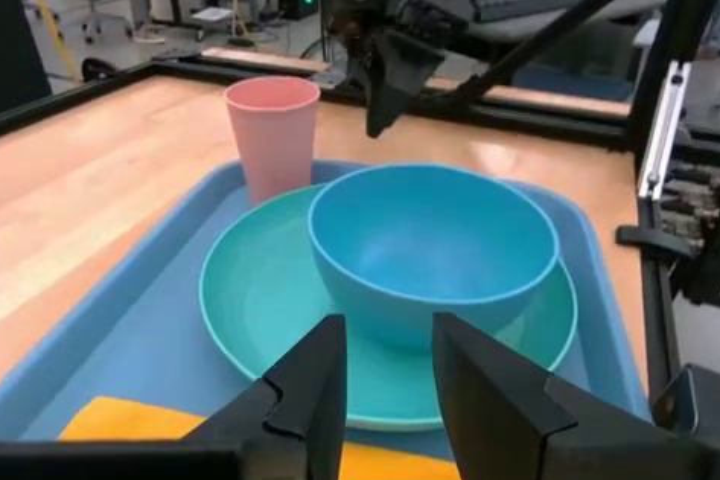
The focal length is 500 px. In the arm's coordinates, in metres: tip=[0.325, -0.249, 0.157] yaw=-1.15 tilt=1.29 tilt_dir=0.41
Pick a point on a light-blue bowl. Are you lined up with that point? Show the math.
Light-blue bowl: at (434, 209)
Going straight down, the gripper lands: below the picture
Offset right in the picture ≈ 0.064 m
Offset up in the picture ≈ 0.228 m
Picture right, in the arm's axes = (cos(yaw), sin(yaw)) = (cos(-1.15), sin(-1.15)) = (0.408, -0.913)
Picture up, in the arm's axes = (-sin(yaw), cos(yaw)) = (0.913, 0.408)
Move = offset right * picture right + offset up * picture up = 0.064 * (0.408, -0.913) + 0.228 * (0.913, 0.408) = (0.234, 0.035) m
New position = tip + move = (0.325, -0.249) + (0.234, 0.035) = (0.559, -0.214) m
Length of the move = sqrt(0.234^2 + 0.035^2) = 0.237 m
Lined up (within 0.02 m)? 0.237 >= 0.02, so no
